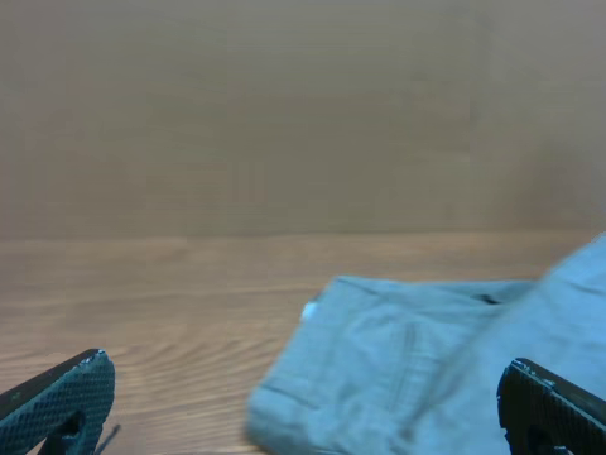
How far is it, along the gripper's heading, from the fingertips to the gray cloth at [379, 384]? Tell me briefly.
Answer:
Still 16.3 cm.
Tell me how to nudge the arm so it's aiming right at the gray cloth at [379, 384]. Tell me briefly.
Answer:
About 5.5 cm right and 17.8 cm down.
